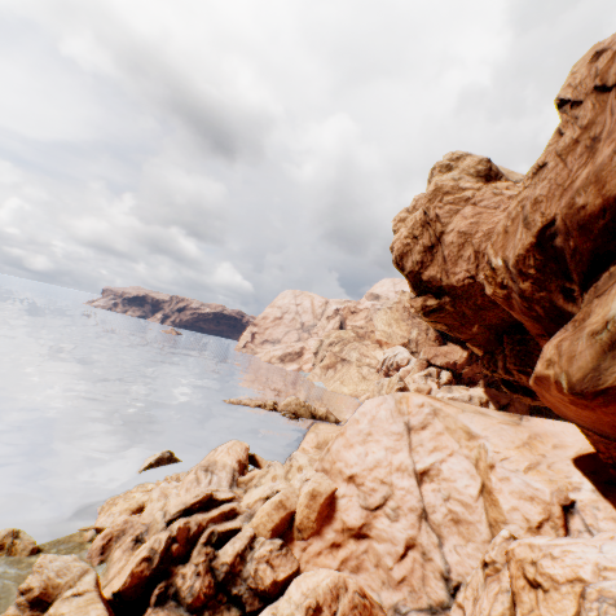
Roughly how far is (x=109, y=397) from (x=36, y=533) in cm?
2969

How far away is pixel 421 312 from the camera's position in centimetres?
4822

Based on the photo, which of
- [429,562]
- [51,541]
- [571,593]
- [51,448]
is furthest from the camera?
[51,448]

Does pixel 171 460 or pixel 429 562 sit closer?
pixel 429 562

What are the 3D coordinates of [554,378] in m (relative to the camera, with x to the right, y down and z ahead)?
(6.20, 1.77, 9.89)

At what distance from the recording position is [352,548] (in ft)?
48.8

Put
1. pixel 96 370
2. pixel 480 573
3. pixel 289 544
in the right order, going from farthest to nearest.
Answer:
pixel 96 370 > pixel 289 544 > pixel 480 573

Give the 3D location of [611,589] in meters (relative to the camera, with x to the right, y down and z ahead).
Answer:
(6.08, 5.64, 7.65)

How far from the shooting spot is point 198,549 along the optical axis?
15128mm

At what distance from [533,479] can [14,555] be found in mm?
21331

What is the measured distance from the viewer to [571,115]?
13660 mm

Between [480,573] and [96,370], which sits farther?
[96,370]

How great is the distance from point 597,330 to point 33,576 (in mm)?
17064

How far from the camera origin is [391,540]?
14327mm

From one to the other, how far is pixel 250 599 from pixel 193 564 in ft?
7.84

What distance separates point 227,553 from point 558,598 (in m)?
11.1

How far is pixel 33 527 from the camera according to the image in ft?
69.3

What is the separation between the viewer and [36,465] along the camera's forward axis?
28.1 m

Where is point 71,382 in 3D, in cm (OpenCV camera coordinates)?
(-2851, 919, 5220)

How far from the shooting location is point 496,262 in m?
14.7

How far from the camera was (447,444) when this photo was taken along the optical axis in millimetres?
14560

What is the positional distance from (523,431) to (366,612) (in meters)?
7.93
